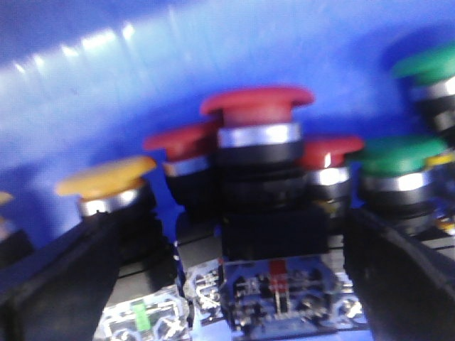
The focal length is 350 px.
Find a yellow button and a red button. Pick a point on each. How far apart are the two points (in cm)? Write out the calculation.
Yellow button: at (102, 181), depth ≈ 12.2 cm
Red button: at (266, 104), depth ≈ 10.8 cm
Difference in the image plane ≈ 6.1 cm
Depth difference = 12.2 - 10.8 = 1.4 cm
Straight-line distance = √(difference in the image plane² + depth difference²) = √(6.1² + 1.4²) = 6.3 cm
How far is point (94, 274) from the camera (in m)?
0.099
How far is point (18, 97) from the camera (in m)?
0.149
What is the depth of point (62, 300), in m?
0.082
